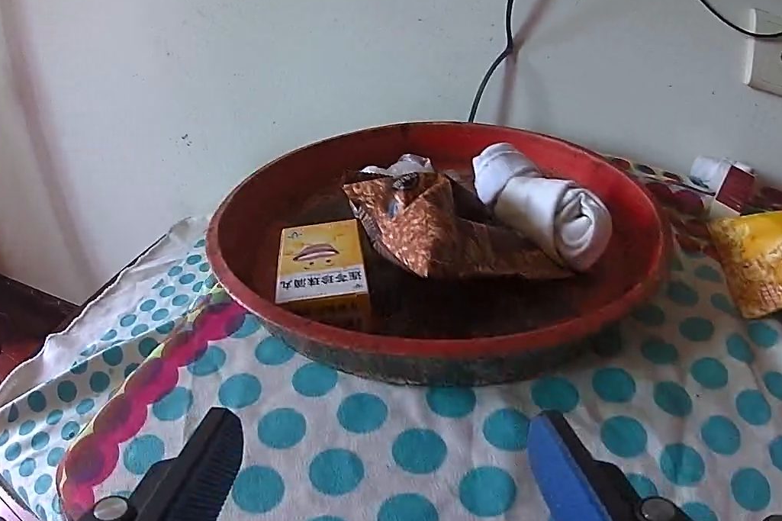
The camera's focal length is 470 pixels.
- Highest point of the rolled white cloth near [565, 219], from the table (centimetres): 5.6
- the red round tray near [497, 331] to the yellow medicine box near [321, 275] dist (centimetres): 10.5
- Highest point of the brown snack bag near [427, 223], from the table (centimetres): 6.1
